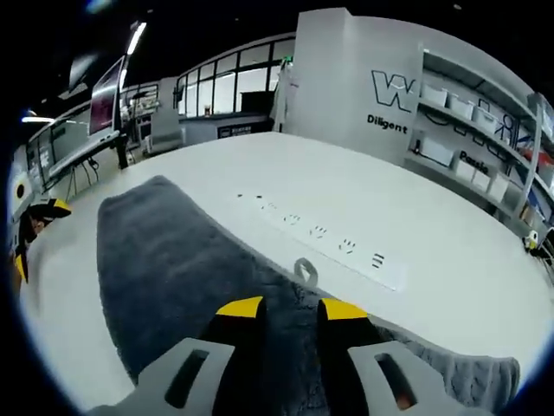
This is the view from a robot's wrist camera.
(1) Is it the point at (269, 74) or the point at (231, 313) that's farther from the camera? Answer in a sentence.
Solution: The point at (269, 74) sits farther back.
(2) The point at (312, 221) from the point at (269, 74), distance? Tell me briefly.
Solution: approx 3.738 metres
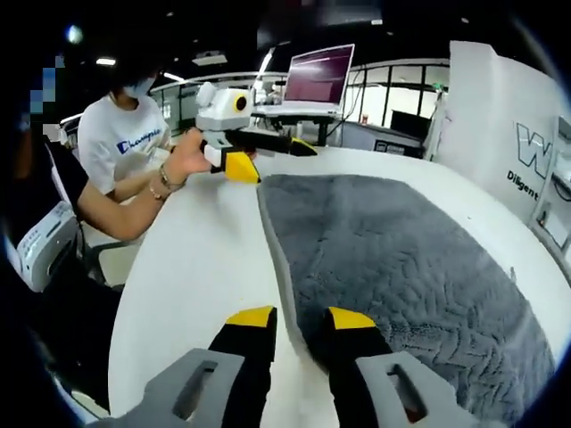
(3) Is it the point at (159, 258) or the point at (159, 197) that's farther from the camera? Answer in a sentence.
Solution: The point at (159, 197) sits farther back.
(4) The point at (409, 114) from the point at (159, 197), distance? Tell me briefly.
Solution: approx 3.915 metres
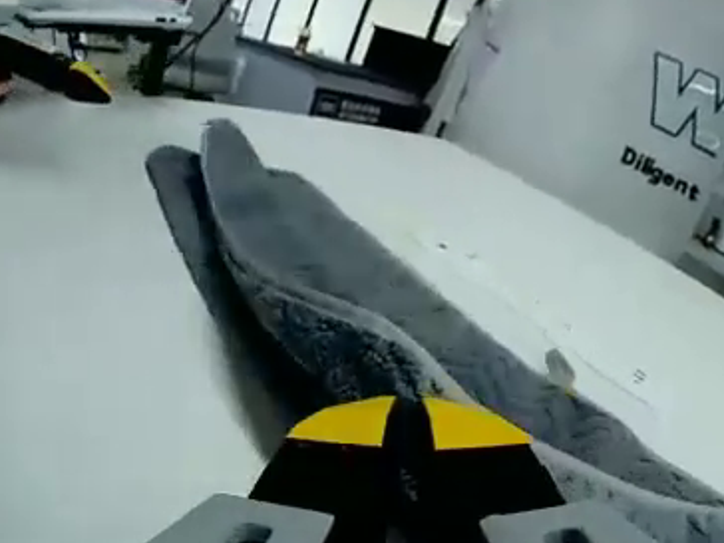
(5) Is it the point at (673, 239) or the point at (549, 263) that's farther from the camera? Answer in a sentence.
Solution: The point at (673, 239) sits farther back.
(6) The point at (549, 263) from the point at (291, 227), distance? Tell me briefly.
Solution: approx 0.326 metres
